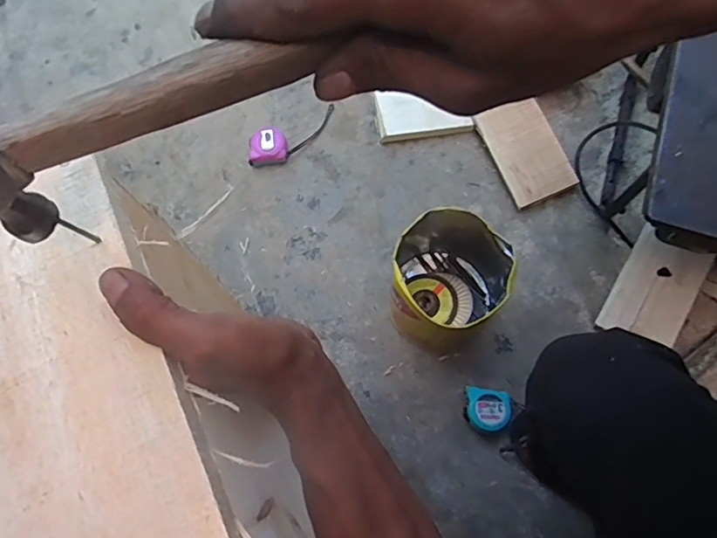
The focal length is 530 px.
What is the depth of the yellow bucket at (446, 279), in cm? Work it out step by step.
Edge pixels: (452, 207), (452, 349)
Actual size ≈ 19.4 cm
Size in pixels = 349 - 207 = 142 px
Depth = focal length × actual size / size in pixels = 530 × 19.4 / 142 = 72.4 cm
